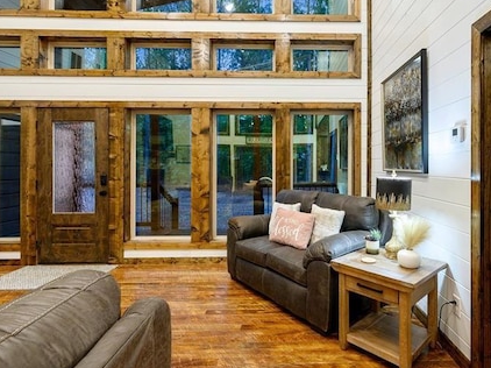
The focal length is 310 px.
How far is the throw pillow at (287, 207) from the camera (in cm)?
345.3
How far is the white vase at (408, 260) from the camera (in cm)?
216.6
